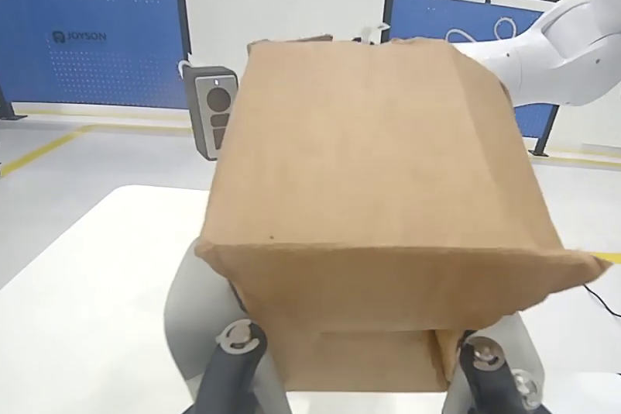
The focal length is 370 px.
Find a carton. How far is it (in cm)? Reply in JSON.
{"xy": [371, 155], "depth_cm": 8.3}
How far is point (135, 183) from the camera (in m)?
2.024
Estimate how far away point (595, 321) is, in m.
1.458
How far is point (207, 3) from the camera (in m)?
2.505
